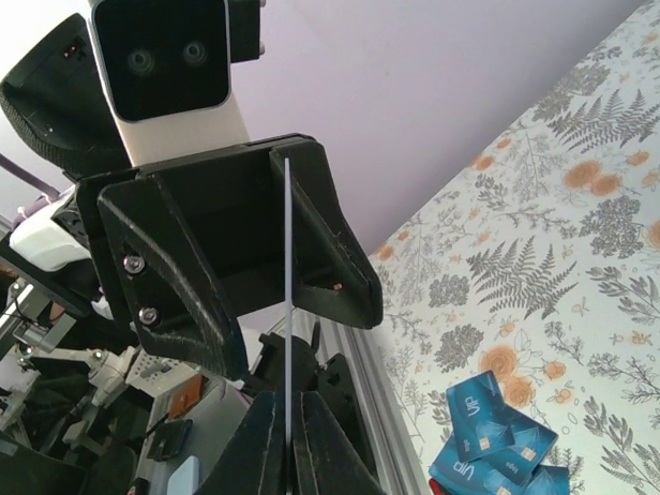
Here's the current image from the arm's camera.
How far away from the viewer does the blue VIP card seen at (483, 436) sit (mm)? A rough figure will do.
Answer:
420 mm
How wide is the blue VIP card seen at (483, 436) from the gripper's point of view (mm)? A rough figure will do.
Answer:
51 mm
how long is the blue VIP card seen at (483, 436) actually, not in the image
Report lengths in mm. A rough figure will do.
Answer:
79 mm
